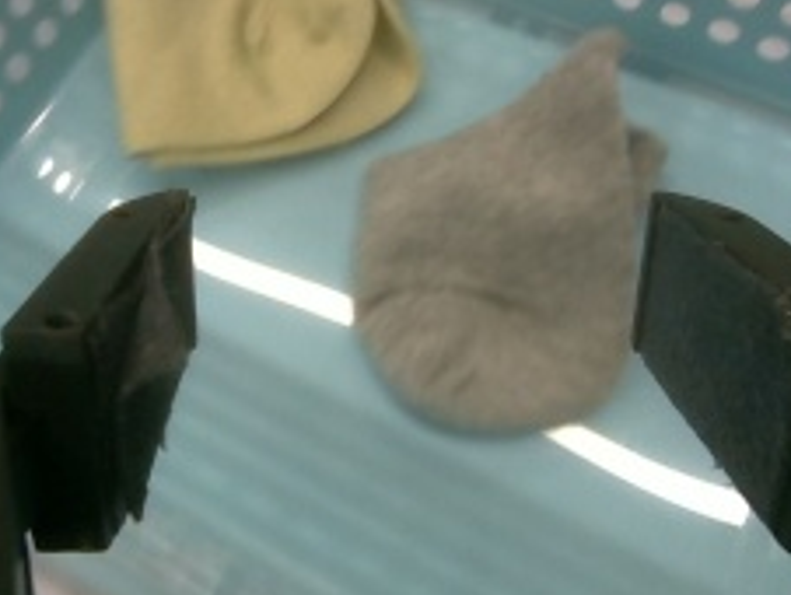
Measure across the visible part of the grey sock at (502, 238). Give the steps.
Actual size ≈ 10.2 cm
Opposite edges: (468, 429), (529, 88)
Size in pixels = √((529 - 468)² + (429 - 88)²) = 346 px
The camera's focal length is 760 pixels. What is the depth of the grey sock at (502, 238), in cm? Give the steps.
Distance = focal length · actual size / size in pixels = 760 · 10.2 / 346 = 22.4 cm
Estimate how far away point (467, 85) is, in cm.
24.9
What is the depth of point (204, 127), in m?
0.228
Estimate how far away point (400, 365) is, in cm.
21.1
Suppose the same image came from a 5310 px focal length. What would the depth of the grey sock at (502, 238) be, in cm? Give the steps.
Distance = focal length · actual size / size in pixels = 5310 · 10.2 / 346 = 156.5 cm
